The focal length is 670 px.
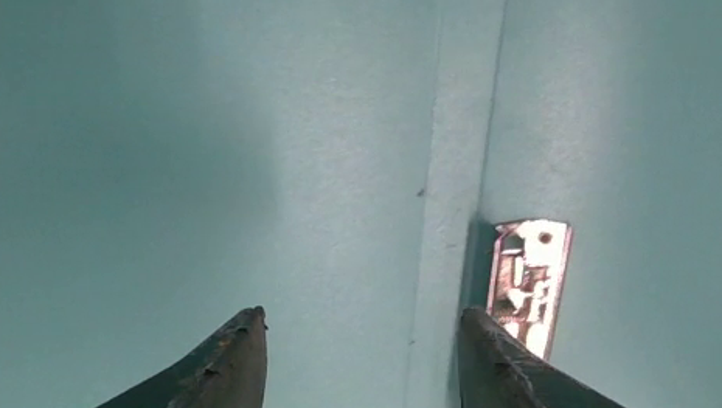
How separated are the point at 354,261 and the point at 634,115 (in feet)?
0.371

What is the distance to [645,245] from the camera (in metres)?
0.254

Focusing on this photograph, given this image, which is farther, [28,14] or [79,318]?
[79,318]

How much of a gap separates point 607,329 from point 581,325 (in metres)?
0.014

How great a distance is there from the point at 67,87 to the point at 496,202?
0.137 meters

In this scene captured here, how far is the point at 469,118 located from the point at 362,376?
9.6cm

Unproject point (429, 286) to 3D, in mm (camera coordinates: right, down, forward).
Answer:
(24, 29, 227)

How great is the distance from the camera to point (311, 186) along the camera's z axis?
8.06 inches

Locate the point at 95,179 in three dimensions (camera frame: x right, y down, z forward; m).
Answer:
(-0.073, -0.006, 0.183)

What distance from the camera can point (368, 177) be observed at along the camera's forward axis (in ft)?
0.685

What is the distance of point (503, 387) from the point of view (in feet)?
0.318

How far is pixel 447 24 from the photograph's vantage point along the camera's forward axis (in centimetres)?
20.2

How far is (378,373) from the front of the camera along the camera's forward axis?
0.231 m

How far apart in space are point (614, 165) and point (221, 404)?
0.603ft

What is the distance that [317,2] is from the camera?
7.43 inches

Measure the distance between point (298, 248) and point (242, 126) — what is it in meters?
0.043

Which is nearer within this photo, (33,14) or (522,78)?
(33,14)

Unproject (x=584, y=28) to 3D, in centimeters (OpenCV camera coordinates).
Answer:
(7.4, -5.7, 21.9)

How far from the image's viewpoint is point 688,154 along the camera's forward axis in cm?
24.8

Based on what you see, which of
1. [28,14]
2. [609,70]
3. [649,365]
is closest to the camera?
[28,14]

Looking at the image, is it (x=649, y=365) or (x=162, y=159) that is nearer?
(x=162, y=159)

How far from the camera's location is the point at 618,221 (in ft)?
0.809

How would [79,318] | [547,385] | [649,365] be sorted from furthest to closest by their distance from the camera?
[649,365] → [79,318] → [547,385]
